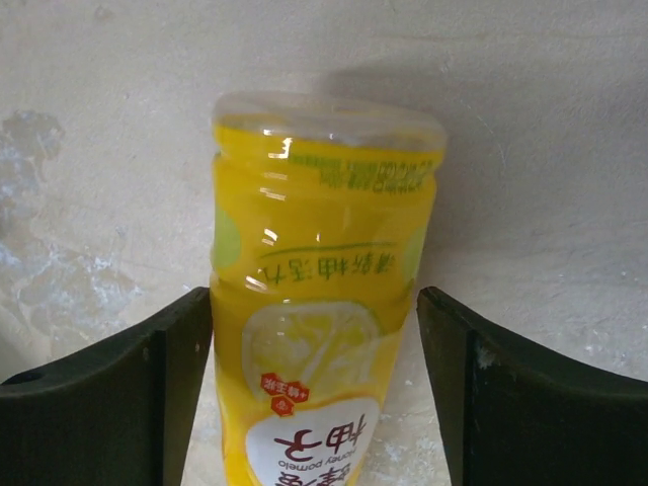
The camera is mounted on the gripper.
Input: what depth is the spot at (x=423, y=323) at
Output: ~14.7 cm
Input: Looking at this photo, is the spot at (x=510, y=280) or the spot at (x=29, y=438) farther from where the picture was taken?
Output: The spot at (x=510, y=280)
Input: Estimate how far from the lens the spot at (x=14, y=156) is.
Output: ~22.0 cm
